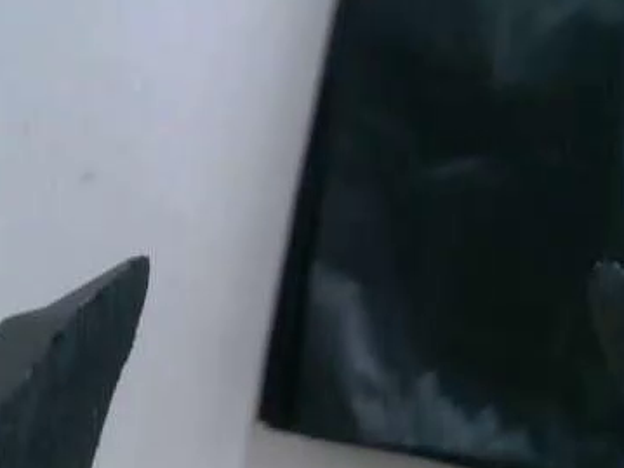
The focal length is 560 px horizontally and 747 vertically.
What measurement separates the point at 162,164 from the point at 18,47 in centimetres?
9.8

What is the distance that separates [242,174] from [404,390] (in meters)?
0.153

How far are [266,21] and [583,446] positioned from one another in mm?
323

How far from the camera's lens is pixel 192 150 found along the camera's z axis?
369 millimetres

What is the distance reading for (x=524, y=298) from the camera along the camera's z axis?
387mm

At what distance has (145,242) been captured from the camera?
1.228ft

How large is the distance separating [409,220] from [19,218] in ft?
0.819

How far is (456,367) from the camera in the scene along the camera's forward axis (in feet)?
1.267

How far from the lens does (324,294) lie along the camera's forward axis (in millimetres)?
355

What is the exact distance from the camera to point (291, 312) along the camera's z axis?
0.360 meters

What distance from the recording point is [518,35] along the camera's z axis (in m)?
0.355

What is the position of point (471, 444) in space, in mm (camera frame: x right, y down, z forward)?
(115, 113, 393)

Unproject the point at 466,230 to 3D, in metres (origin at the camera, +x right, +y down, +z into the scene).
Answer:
(0.103, -0.001, 0.372)

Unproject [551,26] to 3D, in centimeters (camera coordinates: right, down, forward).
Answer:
(15.2, -9.8, 35.7)

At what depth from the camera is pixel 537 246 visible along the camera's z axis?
381 millimetres

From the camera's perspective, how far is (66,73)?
0.352m

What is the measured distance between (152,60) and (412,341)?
8.53 inches

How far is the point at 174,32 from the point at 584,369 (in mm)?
333
